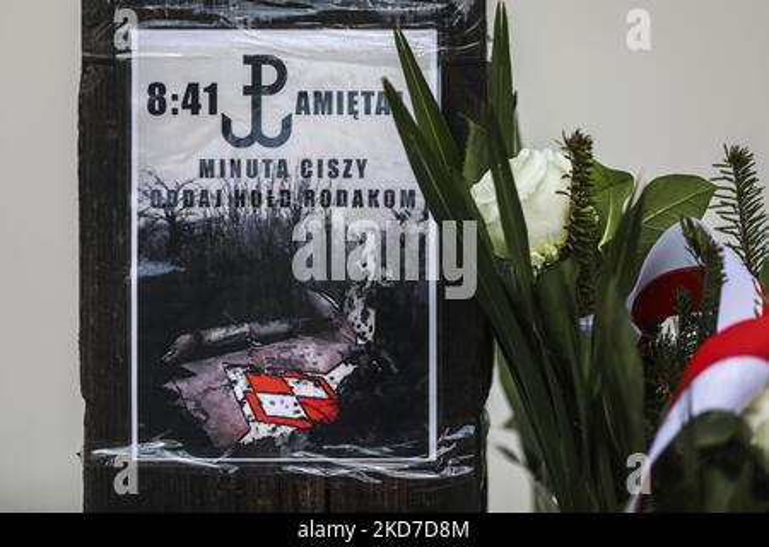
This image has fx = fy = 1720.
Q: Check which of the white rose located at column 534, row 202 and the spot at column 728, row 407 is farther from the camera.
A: white rose located at column 534, row 202
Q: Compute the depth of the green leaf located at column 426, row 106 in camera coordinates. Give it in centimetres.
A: 108.7
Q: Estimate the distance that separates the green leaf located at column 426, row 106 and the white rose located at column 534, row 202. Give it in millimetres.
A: 94
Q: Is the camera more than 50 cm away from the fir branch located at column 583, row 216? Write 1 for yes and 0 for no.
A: 1
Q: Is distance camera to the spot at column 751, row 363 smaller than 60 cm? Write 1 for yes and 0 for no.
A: 0
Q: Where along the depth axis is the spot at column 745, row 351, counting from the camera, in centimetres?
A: 92.8
